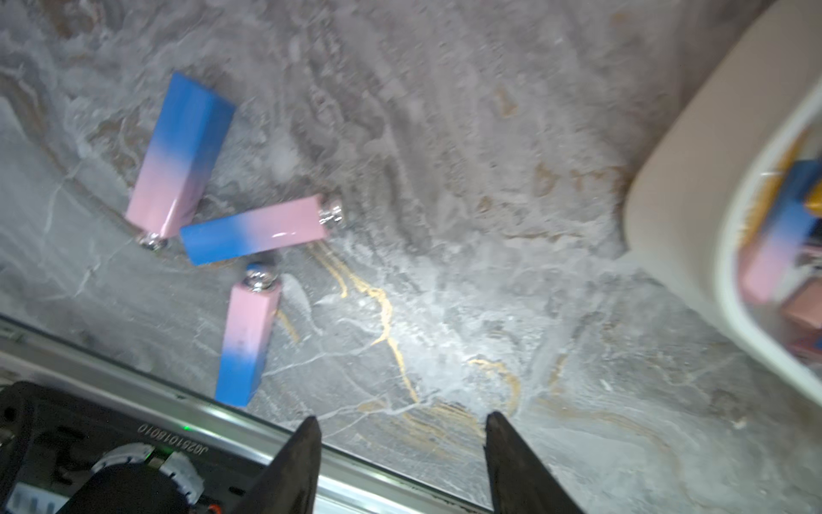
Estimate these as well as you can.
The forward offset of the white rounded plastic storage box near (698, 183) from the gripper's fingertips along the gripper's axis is 5.2 centimeters.
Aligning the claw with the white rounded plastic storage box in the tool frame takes 11.6 centimeters right and 6.3 centimeters up.
